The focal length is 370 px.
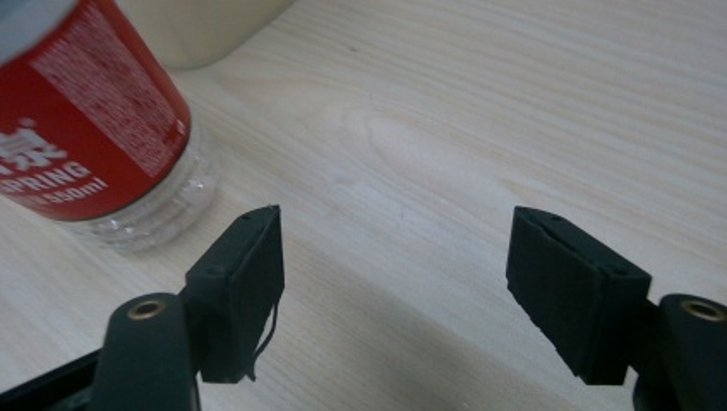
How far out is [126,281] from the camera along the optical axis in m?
0.15

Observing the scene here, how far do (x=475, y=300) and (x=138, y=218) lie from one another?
124 mm

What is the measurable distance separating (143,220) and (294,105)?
0.09 metres

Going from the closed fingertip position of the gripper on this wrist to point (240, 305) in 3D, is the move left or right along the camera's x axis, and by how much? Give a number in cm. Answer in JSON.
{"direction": "left", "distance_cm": 3.2}

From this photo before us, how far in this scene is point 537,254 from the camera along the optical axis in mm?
85

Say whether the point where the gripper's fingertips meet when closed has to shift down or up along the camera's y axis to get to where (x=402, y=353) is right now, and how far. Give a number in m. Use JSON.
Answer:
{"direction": "down", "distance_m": 0.044}

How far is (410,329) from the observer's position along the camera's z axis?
13.4 cm

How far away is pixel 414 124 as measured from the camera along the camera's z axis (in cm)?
18.2

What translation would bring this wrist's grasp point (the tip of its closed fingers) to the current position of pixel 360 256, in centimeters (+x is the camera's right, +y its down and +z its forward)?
(-0.9, 1.2, 3.7)

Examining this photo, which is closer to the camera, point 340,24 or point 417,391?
point 417,391

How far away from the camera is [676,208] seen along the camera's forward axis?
6.13 inches

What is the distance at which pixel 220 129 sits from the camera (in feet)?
0.60

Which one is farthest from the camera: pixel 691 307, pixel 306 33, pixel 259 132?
pixel 306 33

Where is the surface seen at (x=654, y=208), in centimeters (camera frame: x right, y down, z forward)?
(12.3, 0.1, 15.6)

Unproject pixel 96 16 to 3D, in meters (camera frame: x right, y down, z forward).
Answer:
(-0.066, -0.047, 0.092)

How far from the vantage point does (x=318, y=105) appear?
0.623 ft

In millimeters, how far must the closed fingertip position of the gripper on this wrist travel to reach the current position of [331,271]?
43

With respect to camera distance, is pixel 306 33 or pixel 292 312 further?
pixel 306 33

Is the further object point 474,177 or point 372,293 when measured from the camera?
point 474,177

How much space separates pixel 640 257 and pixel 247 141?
0.18 m

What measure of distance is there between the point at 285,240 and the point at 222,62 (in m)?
0.12

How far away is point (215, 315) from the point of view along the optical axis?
6.7cm

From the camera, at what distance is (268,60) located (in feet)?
0.68

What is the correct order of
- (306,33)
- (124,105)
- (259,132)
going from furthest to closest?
(306,33), (259,132), (124,105)

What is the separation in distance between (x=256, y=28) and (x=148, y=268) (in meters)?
0.15

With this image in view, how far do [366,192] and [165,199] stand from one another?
0.08 m

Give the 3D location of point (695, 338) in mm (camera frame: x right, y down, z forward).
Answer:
(51, 20, 57)
